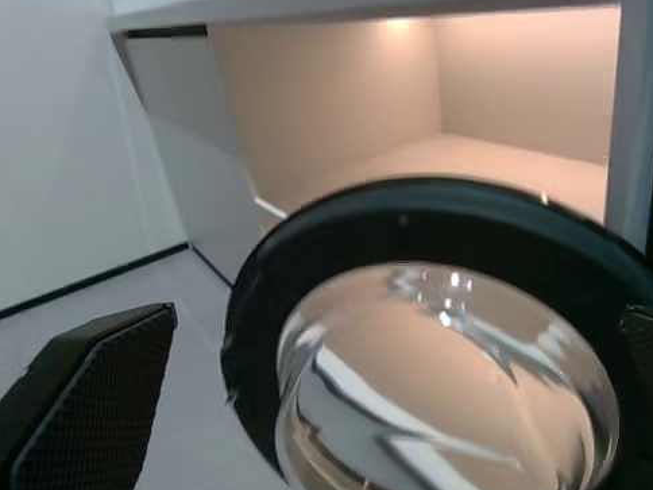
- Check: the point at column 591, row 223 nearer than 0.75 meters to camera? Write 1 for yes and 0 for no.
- 1
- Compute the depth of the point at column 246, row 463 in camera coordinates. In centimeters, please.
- 100.7 centimeters
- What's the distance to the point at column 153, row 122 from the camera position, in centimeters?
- 165.3 centimeters
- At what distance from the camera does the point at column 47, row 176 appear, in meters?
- 1.651 meters
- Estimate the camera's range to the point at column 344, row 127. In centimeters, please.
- 116.7 centimeters
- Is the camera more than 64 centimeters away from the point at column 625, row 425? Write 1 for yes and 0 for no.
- 0
